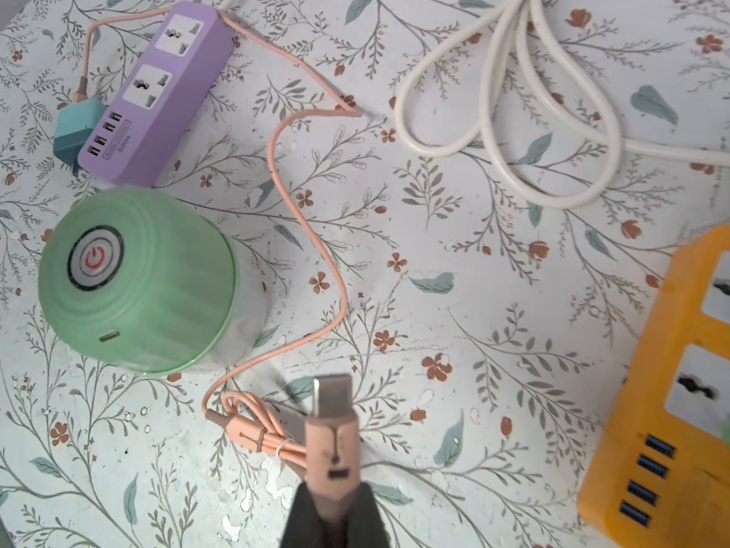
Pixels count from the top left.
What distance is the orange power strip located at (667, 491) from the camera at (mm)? Roughly 178 mm.
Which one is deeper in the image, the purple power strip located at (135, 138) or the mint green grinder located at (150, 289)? The purple power strip.
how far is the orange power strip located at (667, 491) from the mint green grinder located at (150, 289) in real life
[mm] Roughly 248 mm.
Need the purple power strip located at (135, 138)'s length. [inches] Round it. Roughly 6 in.
